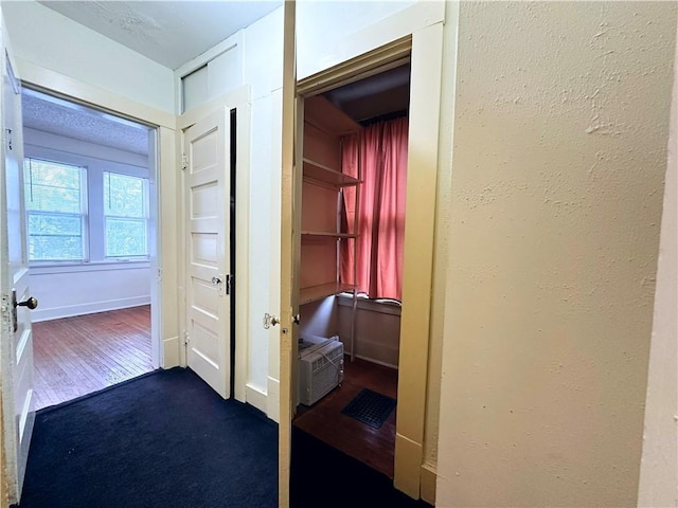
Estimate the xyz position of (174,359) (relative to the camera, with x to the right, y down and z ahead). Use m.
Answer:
(-1.45, 0.93, 2.45)

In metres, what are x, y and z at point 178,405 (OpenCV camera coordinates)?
(-1.12, 1.06, 1.94)

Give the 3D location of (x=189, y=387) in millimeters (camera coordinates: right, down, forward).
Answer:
(-1165, 1041, 2162)

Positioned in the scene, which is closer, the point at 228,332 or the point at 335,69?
the point at 335,69

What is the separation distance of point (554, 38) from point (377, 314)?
2530 mm

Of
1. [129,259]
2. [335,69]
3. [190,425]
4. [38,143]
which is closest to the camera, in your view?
[335,69]

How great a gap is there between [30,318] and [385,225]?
2609mm

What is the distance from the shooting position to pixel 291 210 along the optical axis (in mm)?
1024

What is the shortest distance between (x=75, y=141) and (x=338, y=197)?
13.9 feet

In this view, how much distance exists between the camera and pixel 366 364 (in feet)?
8.99

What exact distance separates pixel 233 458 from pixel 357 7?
242 centimetres

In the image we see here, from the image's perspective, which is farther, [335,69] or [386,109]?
[386,109]

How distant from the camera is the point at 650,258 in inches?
16.1

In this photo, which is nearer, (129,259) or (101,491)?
(101,491)

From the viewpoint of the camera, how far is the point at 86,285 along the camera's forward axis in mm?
4273

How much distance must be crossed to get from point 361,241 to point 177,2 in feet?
7.01

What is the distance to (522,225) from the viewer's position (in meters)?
0.50

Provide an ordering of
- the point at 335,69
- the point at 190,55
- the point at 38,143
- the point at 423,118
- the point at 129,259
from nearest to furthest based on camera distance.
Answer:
the point at 423,118 < the point at 335,69 < the point at 190,55 < the point at 38,143 < the point at 129,259

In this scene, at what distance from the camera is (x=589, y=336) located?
451 millimetres

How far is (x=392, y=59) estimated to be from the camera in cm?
133

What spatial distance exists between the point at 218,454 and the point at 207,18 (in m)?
2.66

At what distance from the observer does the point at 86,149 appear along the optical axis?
165 inches

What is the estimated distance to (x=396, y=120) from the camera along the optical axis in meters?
2.52
